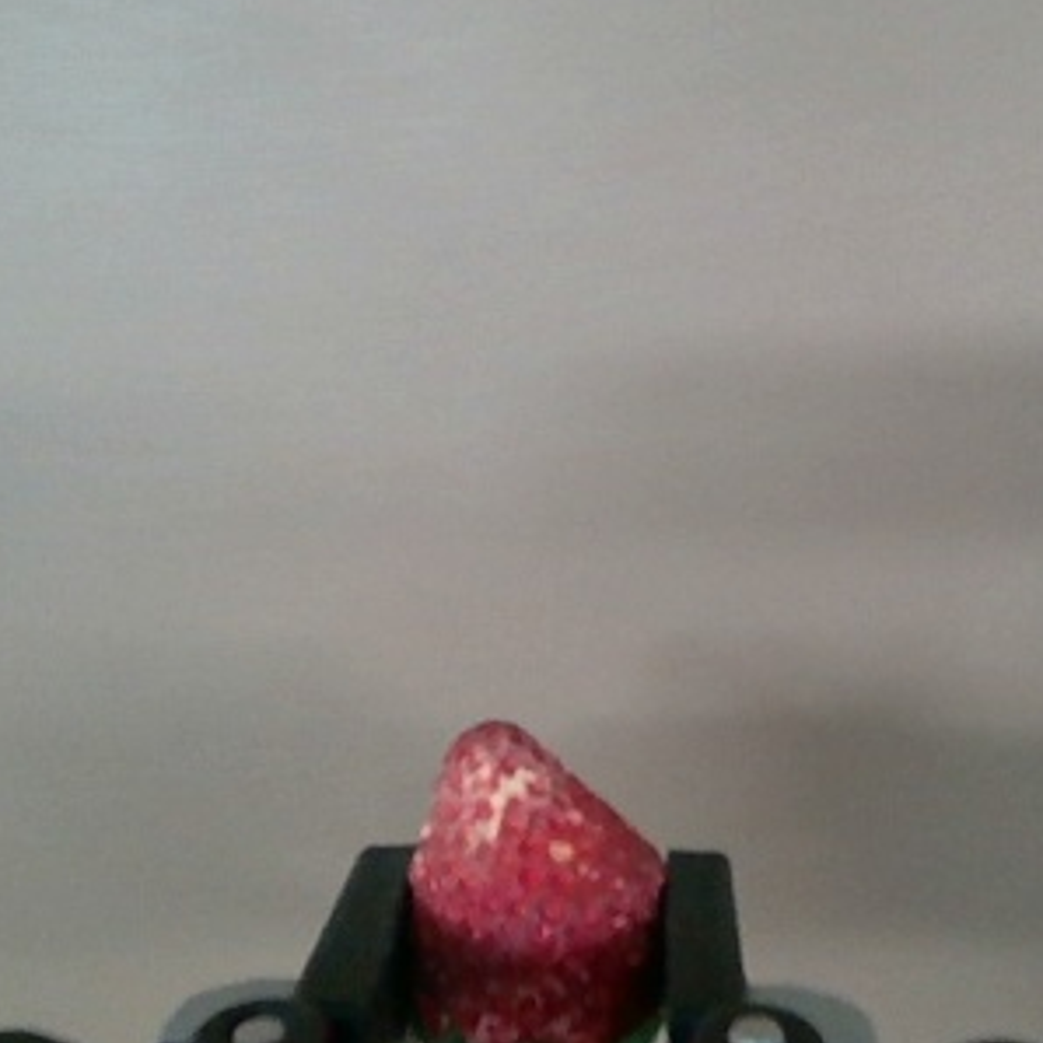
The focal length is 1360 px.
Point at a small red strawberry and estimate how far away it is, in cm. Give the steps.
Position in the image: (533, 880)
Opposite edges: (414, 910), (659, 910)
Size in the image = 659 - 414 = 245 px
Real size ≈ 2.5 cm
Distance from the camera = focal length * real size / size in the image = 1360 * 2.5 / 245 = 13.9 cm
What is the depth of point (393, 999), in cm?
13.9
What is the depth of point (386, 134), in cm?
22.5
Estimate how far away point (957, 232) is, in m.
0.219
